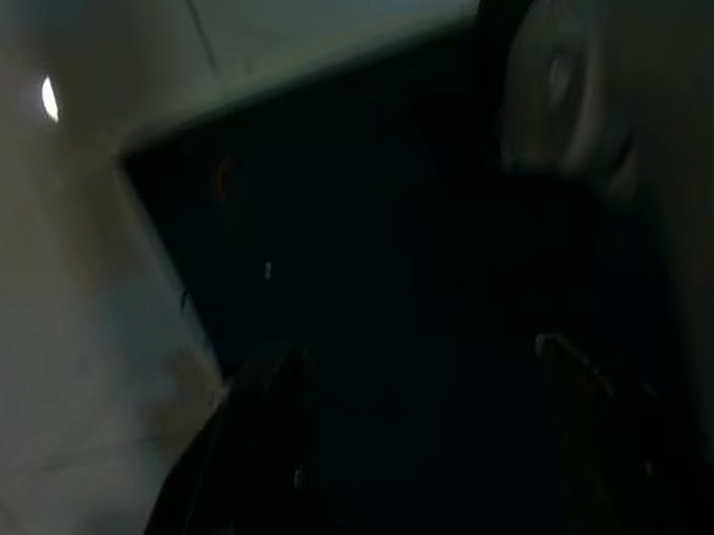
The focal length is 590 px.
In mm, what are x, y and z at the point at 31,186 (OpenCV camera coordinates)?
(-365, -90, 660)

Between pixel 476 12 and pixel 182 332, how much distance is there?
48.4 centimetres

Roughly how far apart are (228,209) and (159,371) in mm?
249

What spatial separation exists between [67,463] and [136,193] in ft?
1.51

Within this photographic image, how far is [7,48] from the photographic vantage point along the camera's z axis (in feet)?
1.98

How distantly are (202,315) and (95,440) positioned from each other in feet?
0.93

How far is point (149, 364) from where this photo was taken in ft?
2.44

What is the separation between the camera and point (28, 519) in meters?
0.91

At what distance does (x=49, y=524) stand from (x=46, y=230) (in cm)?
51.1

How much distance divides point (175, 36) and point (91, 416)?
1.680 feet

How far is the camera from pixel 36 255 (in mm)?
699

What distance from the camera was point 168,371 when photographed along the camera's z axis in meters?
0.74

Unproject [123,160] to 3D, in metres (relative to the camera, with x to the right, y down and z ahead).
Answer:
(-0.251, -0.115, 0.634)

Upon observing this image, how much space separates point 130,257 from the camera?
679mm

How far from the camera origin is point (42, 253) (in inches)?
27.41

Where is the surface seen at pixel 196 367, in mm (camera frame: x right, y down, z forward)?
(-199, 124, 733)

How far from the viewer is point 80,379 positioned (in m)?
0.77

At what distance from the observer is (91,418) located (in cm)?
79.9
